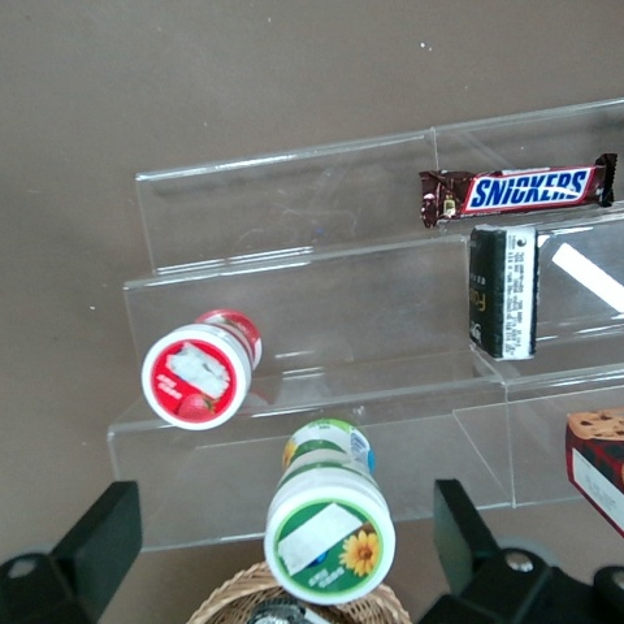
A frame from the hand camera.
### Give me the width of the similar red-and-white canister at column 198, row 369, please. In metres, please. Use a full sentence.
A grasp on the similar red-and-white canister at column 198, row 369 requires a jaw opening of about 0.053 m.

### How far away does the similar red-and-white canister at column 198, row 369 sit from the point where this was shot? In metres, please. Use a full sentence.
The range from the camera to the similar red-and-white canister at column 198, row 369 is 0.257 m.

